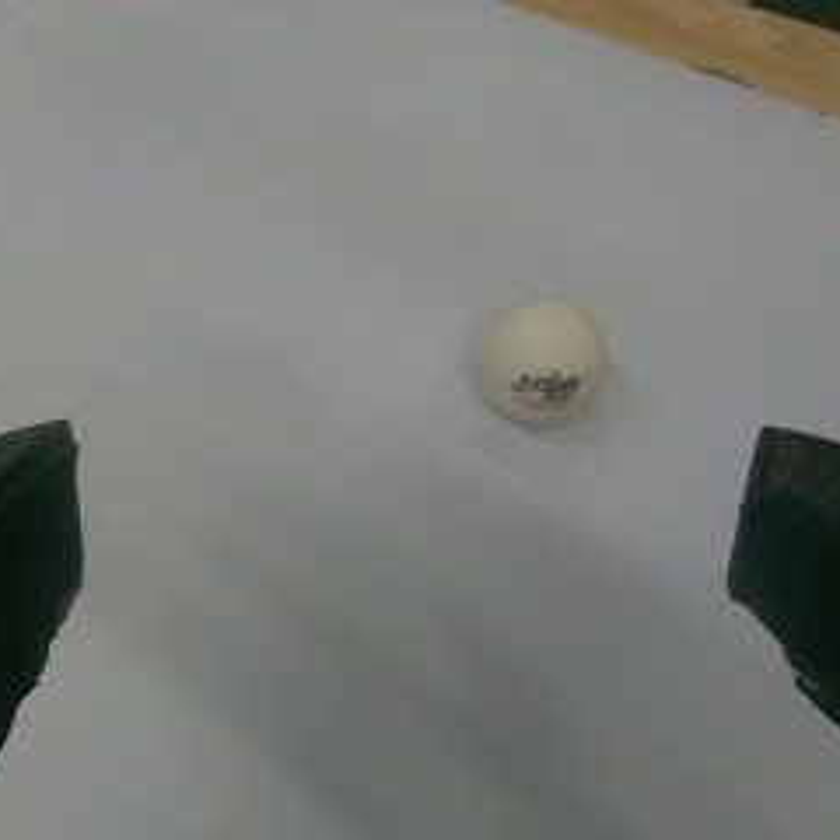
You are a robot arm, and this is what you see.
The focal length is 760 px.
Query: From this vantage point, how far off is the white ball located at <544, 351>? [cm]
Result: 22.3 cm
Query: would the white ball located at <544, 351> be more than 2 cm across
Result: Yes
